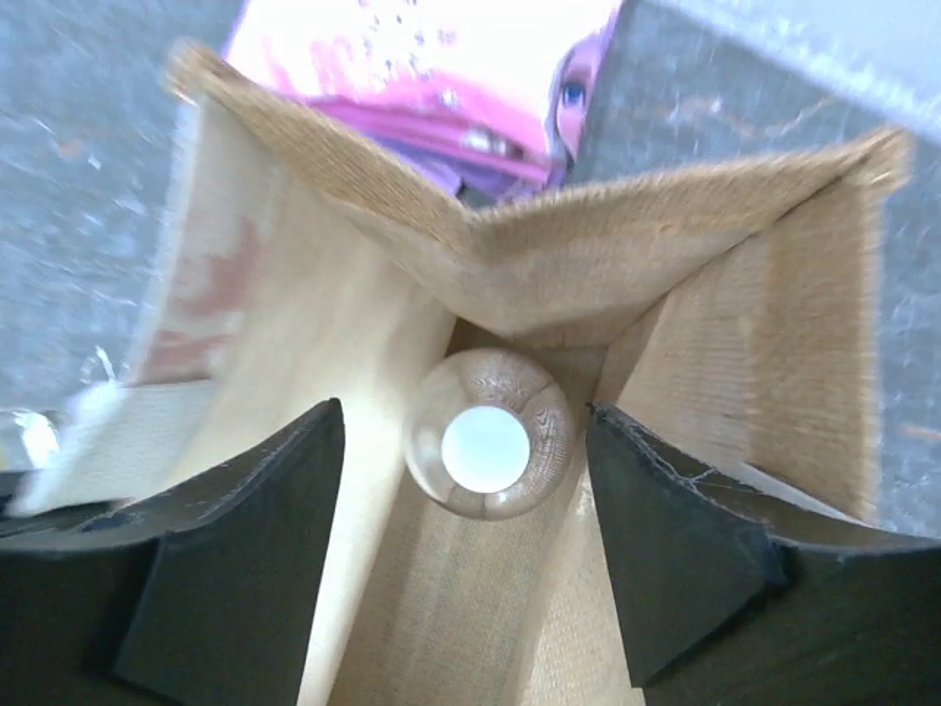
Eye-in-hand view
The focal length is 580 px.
How wide is the round bottle at (x=488, y=425) from the gripper's point of view? Reply in plain English.

Close to 7.1 centimetres.

Measure the straight-line distance from the round bottle at (x=488, y=425) to the canvas bag at (x=328, y=246). Reply in plain English.

7.8 centimetres or so.

